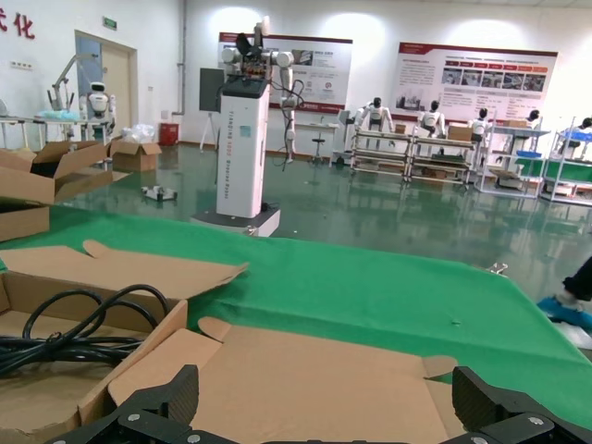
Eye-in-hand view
Weighing the surface at (258, 122) against the surface at (65, 376) for camera distance, the nearer is the surface at (65, 376).
Weighing the surface at (548, 255) against the surface at (461, 198) for camera distance, the nearer is the surface at (548, 255).
Weighing the surface at (297, 265) against the surface at (502, 38) for camera distance, the nearer is the surface at (297, 265).
The distance from the surface at (297, 265) to the surface at (204, 423) is 0.42 m.
The surface at (204, 423) is at a depth of 0.28 m.
